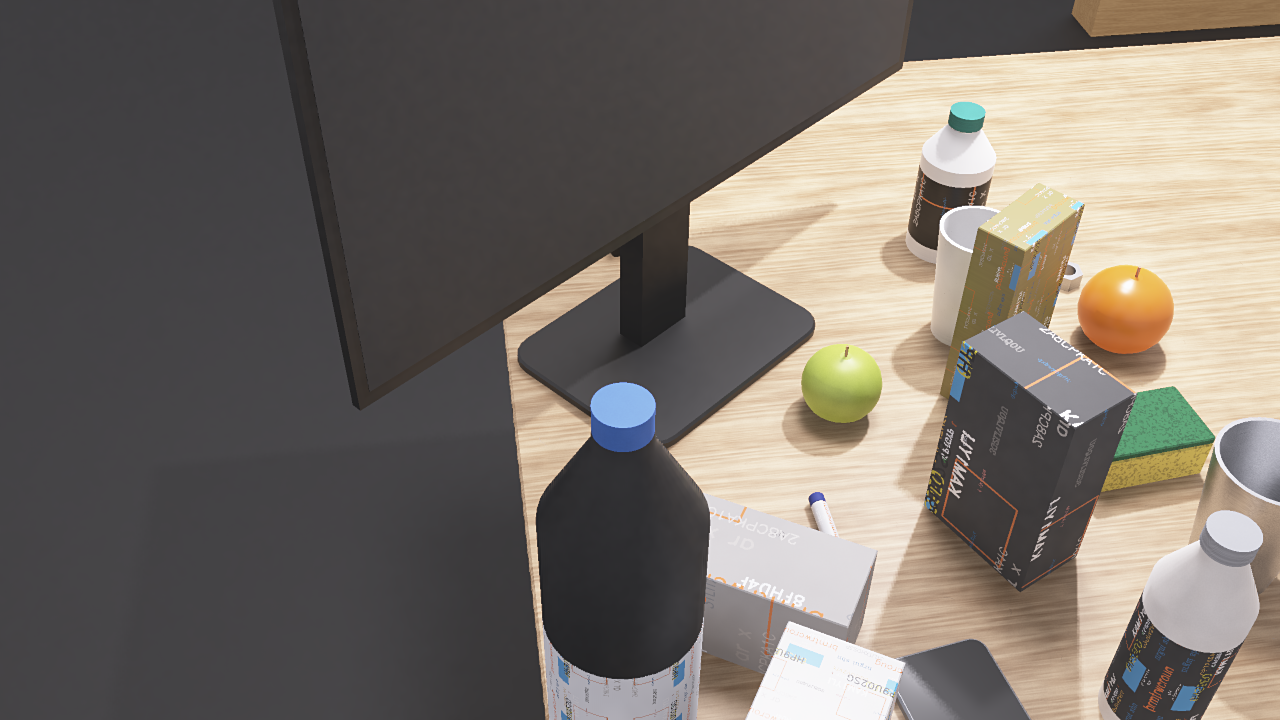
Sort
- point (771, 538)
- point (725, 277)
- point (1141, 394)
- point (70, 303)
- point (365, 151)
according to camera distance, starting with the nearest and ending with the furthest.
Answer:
point (365, 151) < point (771, 538) < point (1141, 394) < point (725, 277) < point (70, 303)

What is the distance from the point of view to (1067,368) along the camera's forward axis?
83.0cm

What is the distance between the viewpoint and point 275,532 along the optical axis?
73.32 inches

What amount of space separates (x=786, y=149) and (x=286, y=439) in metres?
1.04

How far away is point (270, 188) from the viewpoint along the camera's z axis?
2.50m

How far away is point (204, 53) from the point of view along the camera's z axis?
2887 millimetres

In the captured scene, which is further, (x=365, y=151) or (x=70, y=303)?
(x=70, y=303)

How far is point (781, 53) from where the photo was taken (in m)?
1.00

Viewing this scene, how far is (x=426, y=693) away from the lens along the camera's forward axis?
166.6cm

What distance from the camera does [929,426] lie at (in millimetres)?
1022

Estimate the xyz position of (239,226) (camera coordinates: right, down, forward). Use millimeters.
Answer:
(-752, -251, 2409)

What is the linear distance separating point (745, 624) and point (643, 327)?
31.5 centimetres

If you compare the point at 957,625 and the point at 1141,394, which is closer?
the point at 957,625

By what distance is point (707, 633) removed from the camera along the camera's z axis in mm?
846

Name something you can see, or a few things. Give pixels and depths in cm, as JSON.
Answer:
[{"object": "box", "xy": [1025, 447], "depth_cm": 83.6}]

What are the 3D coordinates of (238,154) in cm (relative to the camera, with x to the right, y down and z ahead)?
(-81.0, -41.5, 258.7)

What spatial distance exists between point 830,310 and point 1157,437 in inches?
11.59

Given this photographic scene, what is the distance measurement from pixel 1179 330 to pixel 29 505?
159.7cm
